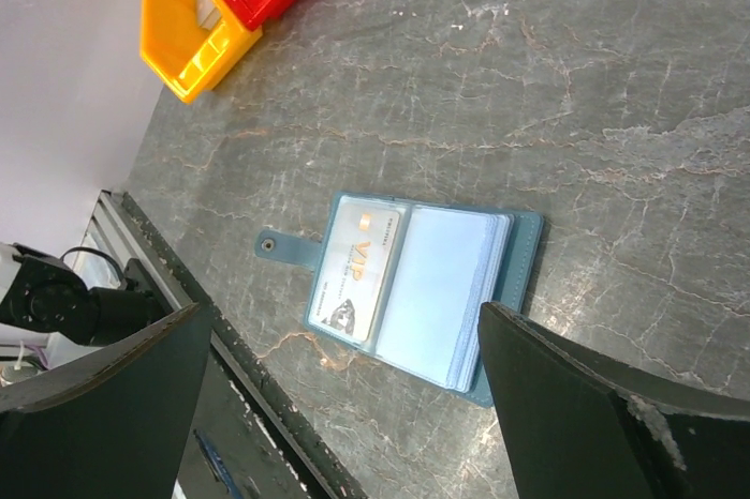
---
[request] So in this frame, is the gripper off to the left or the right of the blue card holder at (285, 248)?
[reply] Right.
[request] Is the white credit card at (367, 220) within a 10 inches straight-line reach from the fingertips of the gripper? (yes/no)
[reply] Yes.
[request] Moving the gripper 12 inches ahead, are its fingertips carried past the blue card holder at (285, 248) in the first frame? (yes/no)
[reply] Yes.
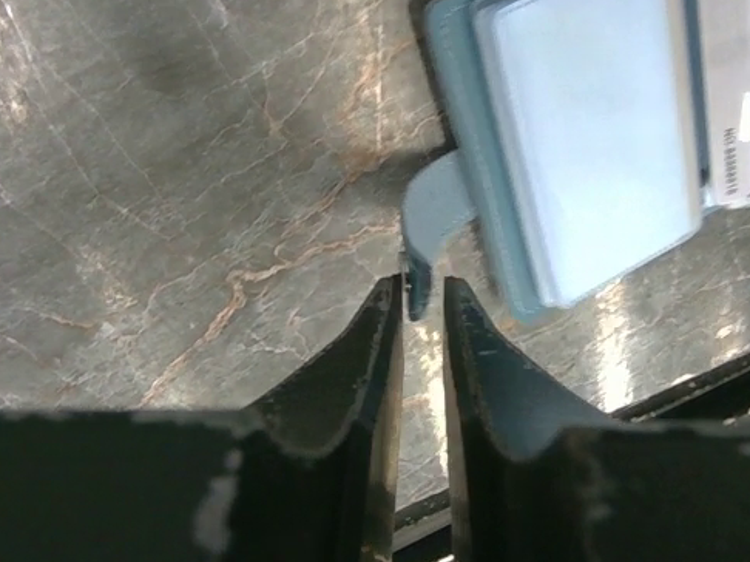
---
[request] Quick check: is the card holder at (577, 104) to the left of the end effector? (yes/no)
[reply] No.
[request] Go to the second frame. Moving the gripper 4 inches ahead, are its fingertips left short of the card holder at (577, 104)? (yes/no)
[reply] No.
